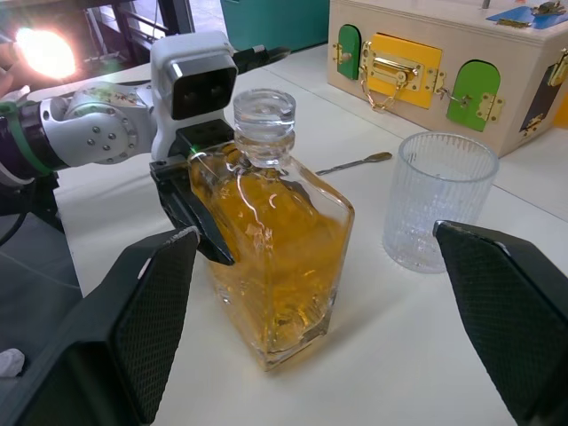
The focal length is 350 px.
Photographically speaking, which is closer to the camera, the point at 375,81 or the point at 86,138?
the point at 86,138

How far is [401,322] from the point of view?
0.250m

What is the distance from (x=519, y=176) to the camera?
0.371 metres

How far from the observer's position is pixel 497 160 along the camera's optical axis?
23.7 cm

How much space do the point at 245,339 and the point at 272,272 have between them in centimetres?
9.7

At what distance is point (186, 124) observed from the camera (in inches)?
9.17

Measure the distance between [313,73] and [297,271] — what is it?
0.530m

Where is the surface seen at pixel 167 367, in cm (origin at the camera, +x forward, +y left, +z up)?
(7.8, 2.6, -3.6)

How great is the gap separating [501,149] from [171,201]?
0.362 meters

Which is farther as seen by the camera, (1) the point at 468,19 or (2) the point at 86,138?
(1) the point at 468,19

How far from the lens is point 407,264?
0.935 ft

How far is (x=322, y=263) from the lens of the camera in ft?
0.580

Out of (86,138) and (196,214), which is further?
(86,138)

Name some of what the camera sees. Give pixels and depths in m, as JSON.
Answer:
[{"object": "long spoon", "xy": [352, 162], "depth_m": 0.399}]

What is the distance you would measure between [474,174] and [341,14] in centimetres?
35.9

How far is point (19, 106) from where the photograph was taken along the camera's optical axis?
0.855ft

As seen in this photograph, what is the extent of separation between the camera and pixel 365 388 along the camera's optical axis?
21.6 cm

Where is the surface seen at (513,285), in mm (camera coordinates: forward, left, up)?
(70, -47, -16)
